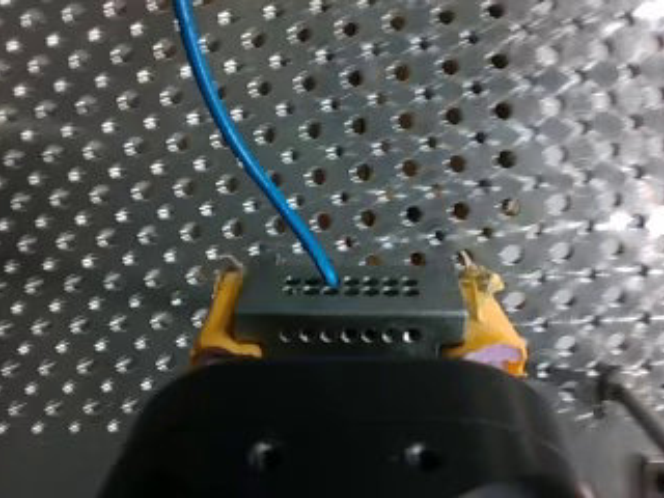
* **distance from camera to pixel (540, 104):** 26.1 cm
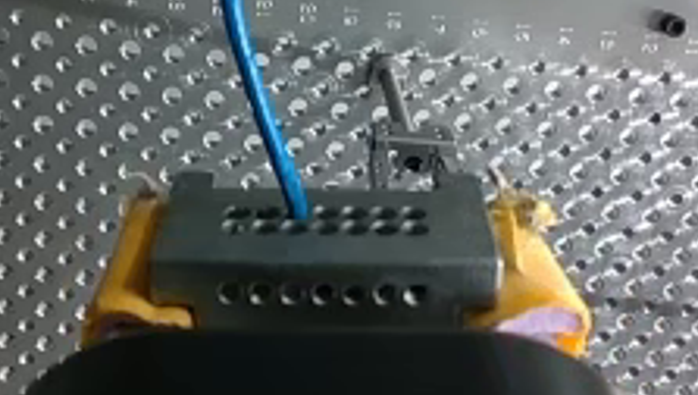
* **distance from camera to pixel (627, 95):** 46.8 cm
